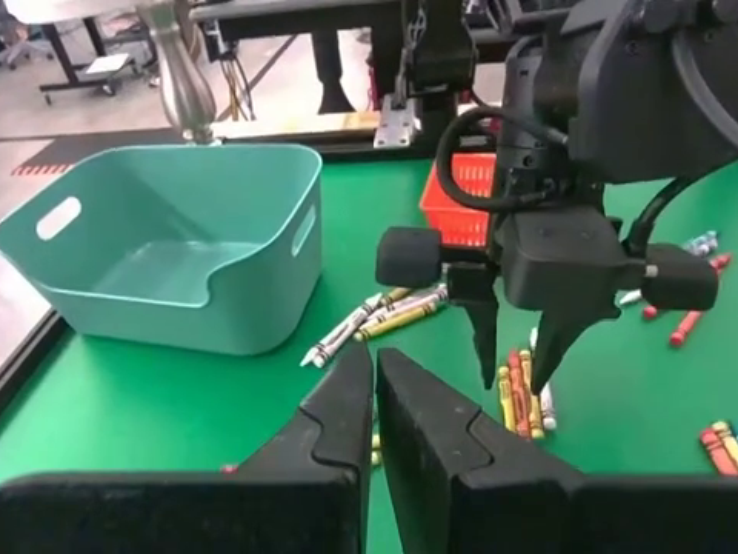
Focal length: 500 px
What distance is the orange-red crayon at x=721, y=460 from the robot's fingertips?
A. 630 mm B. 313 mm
B.

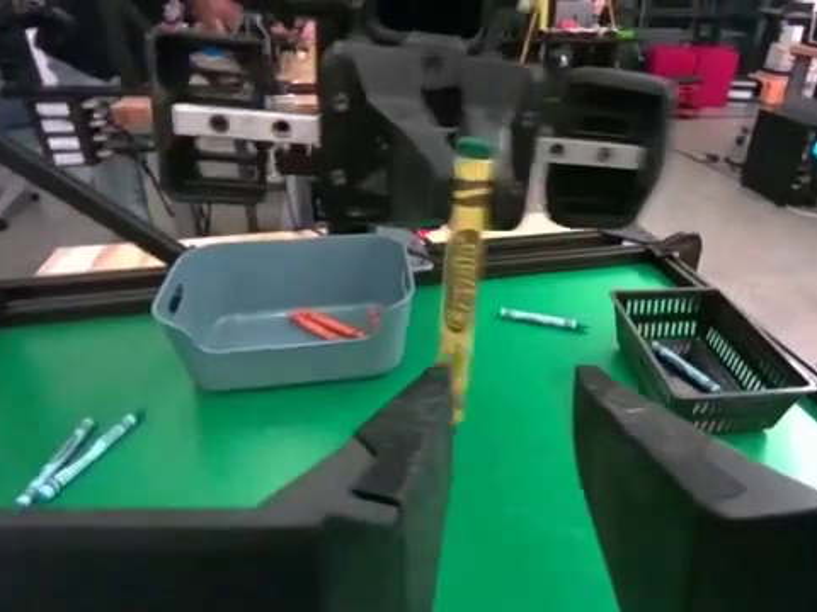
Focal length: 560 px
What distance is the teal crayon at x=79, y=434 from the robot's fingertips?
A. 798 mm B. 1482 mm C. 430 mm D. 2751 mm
C.

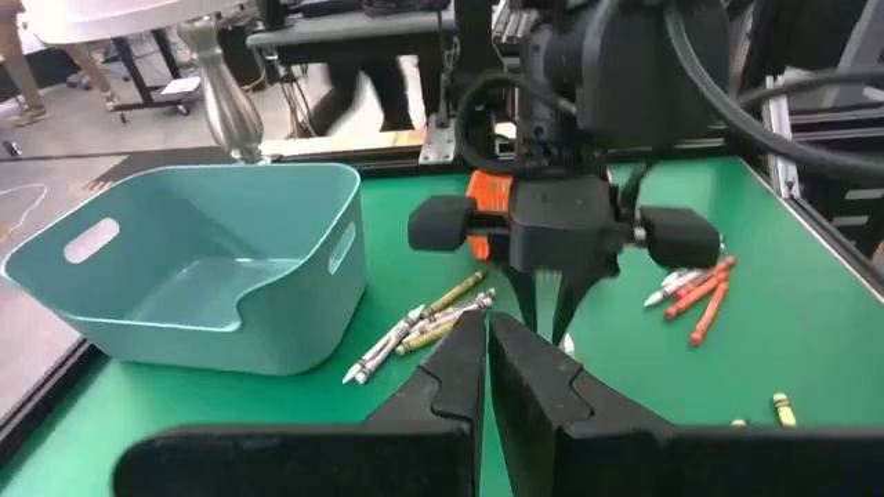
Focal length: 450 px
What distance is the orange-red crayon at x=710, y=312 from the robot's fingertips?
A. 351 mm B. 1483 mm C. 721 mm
A.

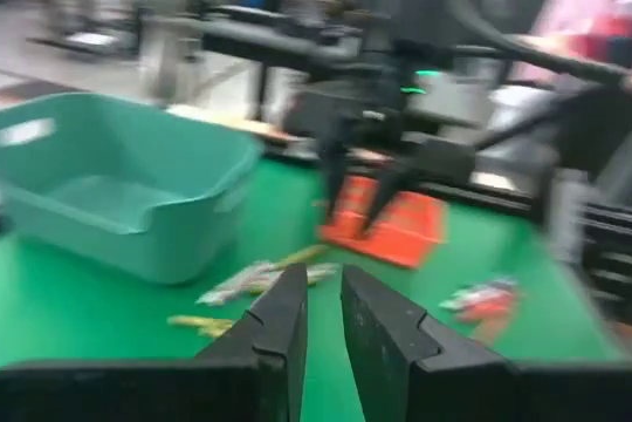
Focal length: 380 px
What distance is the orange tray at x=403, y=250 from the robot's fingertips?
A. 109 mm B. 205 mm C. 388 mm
C.

